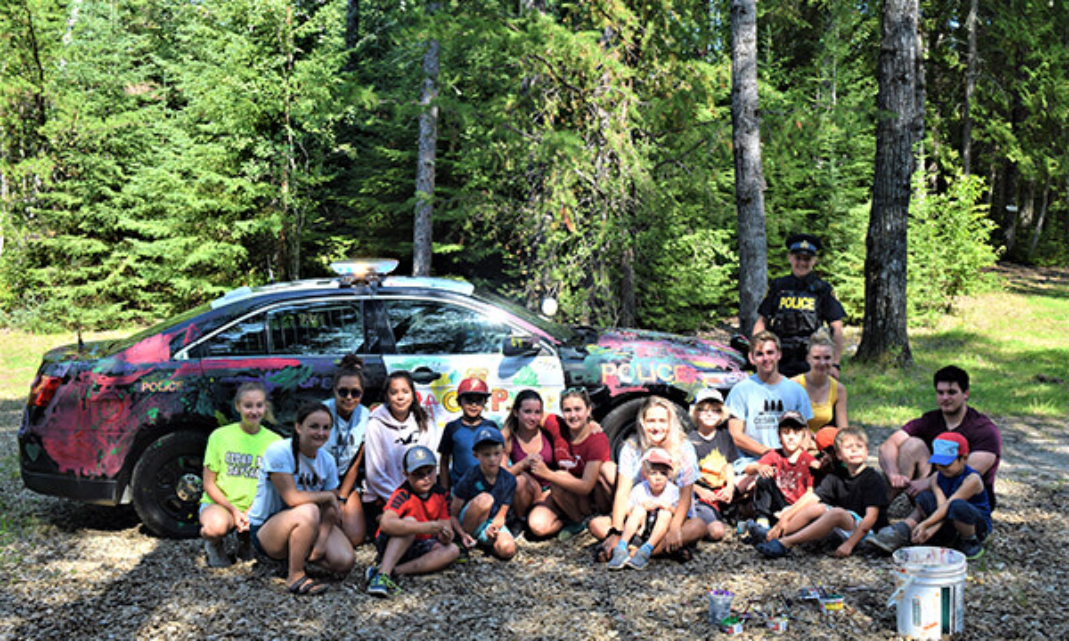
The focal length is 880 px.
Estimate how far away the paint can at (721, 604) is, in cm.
430.1
